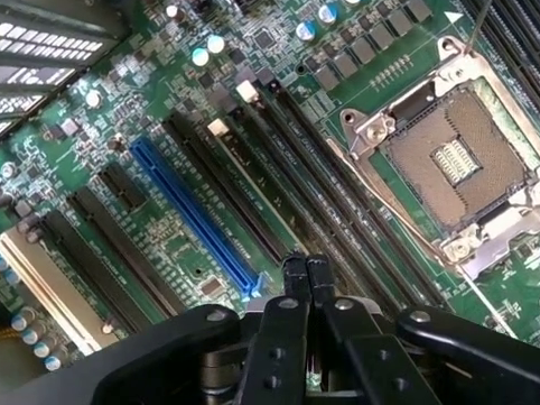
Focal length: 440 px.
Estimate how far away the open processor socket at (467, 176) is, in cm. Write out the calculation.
Actual size ≈ 8.4 cm
Opposite edges: (406, 92), (512, 239)
Size in the image = sqrt((512 - 406)^2 + (239 - 92)^2) = 181 px
Depth = focal length * actual size / size in the image = 440 * 8.4 / 181 = 20.4 cm
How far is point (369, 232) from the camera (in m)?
0.215
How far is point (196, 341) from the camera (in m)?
0.092
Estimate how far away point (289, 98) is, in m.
0.205
